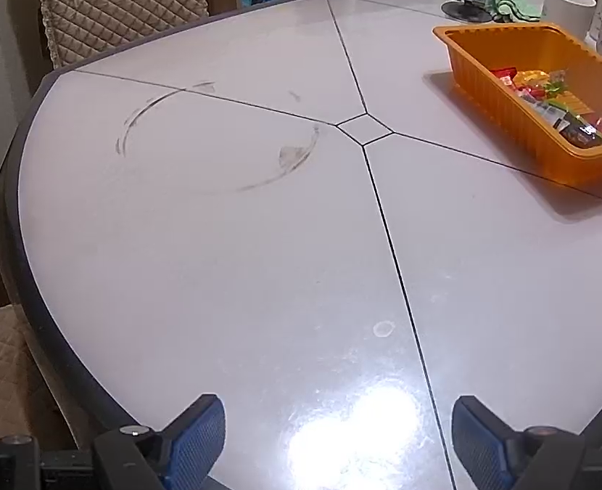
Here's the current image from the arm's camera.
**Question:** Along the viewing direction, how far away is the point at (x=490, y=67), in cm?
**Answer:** 66.3 cm

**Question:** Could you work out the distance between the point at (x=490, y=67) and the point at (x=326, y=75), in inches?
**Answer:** 8.7 in

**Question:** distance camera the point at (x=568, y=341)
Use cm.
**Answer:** 38.9 cm

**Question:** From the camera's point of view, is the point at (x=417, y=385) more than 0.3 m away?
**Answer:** Yep

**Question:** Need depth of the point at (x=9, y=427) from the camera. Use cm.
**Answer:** 66.0 cm

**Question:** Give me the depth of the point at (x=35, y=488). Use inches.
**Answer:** 2.9 in

